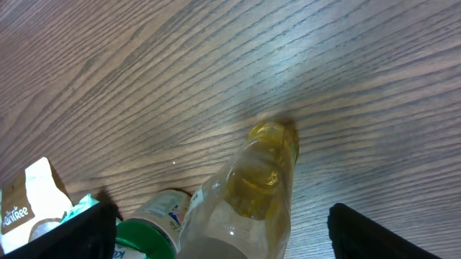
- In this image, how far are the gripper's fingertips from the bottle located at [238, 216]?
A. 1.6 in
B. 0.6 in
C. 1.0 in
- B. 0.6 in
